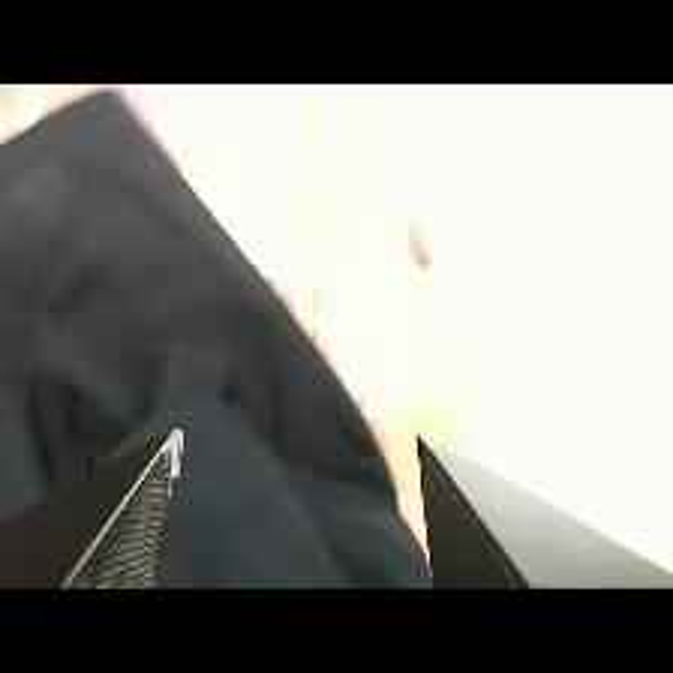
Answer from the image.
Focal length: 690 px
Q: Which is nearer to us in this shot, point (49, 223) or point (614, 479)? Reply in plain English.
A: Weighing point (49, 223) against point (614, 479) for camera distance, the nearer is point (614, 479).
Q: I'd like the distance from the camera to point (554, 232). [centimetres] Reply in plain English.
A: In this image, the depth of point (554, 232) is roughly 32.7 centimetres.
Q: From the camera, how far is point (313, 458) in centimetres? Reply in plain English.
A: Seen from the camera, point (313, 458) lies at a depth of 34.1 centimetres.
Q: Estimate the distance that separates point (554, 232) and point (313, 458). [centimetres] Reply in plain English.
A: Point (554, 232) and point (313, 458) sit about 15.8 centimetres from each other.
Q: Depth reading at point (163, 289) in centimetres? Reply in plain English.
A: The depth at point (163, 289) is 36.1 centimetres.
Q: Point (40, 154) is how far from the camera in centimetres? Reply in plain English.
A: Point (40, 154) appears at a camera distance of 38.5 centimetres.
